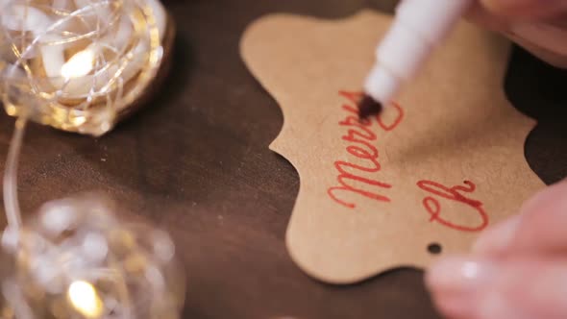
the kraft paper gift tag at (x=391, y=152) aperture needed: 6.1 cm
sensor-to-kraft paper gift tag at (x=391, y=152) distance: 17.7 cm
